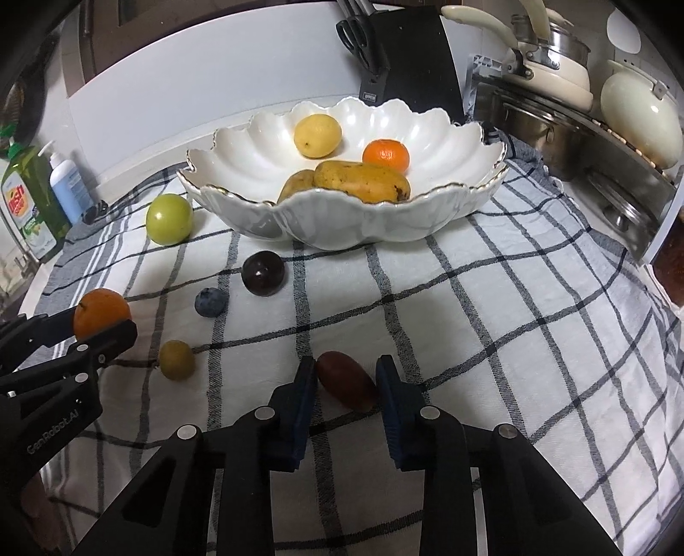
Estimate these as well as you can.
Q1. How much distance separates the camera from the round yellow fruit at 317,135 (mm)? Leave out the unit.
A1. 252

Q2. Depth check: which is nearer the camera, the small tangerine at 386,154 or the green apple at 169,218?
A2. green apple

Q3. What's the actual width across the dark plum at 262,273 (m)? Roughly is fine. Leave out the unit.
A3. 0.03

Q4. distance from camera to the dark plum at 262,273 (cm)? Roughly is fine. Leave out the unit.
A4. 16

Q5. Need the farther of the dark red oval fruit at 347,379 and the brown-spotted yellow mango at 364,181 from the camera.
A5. brown-spotted yellow mango

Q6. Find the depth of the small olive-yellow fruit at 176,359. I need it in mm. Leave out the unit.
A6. 121

